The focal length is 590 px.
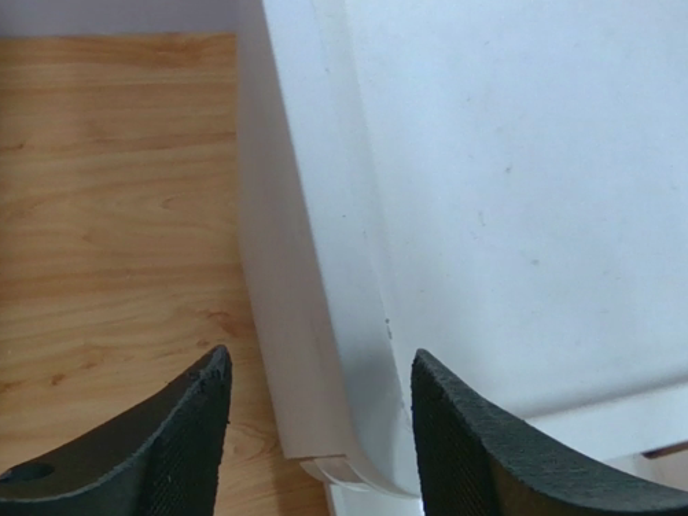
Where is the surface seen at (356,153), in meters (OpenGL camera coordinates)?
(0.004, 0.032, -0.185)

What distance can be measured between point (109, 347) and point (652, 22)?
1.141 ft

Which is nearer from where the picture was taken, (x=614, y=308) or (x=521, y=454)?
(x=521, y=454)

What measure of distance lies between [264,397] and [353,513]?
0.314 ft

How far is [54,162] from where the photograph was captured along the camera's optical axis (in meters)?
0.423

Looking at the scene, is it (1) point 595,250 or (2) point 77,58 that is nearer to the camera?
(1) point 595,250

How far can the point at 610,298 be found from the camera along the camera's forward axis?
18.8 centimetres

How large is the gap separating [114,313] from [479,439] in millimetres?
354

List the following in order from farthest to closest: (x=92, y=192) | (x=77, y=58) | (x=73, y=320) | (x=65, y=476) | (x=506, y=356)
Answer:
(x=77, y=58)
(x=92, y=192)
(x=73, y=320)
(x=506, y=356)
(x=65, y=476)

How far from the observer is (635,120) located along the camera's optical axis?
21.1cm

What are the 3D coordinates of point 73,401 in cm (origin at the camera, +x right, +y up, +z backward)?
(-17.5, -9.3, -37.2)

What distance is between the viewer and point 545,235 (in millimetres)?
191

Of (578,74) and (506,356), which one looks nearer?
(506,356)

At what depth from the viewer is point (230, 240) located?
1.398 ft

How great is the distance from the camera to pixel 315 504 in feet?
1.235

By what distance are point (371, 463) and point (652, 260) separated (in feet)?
0.390

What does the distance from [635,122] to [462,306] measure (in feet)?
0.312

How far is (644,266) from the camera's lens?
7.61 inches

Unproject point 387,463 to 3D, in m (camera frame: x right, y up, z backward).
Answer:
(0.010, -0.049, -0.138)

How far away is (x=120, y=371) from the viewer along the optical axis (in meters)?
0.383

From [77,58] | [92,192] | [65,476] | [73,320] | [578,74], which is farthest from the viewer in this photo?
[77,58]

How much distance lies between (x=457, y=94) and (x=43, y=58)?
1.232 feet

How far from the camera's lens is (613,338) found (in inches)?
7.25
